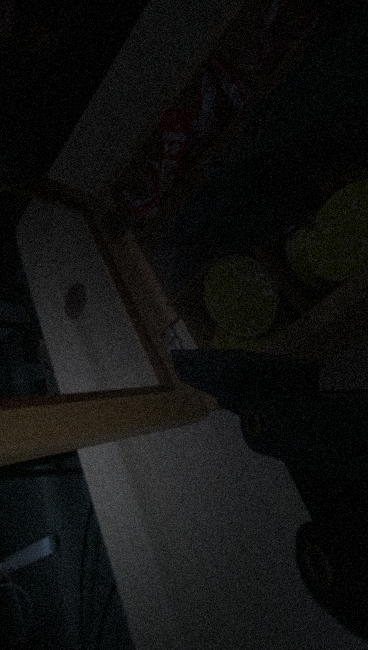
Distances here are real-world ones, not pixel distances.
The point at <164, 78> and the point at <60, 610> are 176.1 centimetres apart.
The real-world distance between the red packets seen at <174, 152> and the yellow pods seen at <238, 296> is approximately 11.6 centimetres.
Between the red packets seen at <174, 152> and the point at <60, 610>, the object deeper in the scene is the point at <60, 610>.
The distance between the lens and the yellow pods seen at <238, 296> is 21.0 centimetres.
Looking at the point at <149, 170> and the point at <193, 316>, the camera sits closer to the point at <193, 316>.
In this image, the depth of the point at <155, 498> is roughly 31.4 centimetres.
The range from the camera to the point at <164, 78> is 38.8 centimetres.
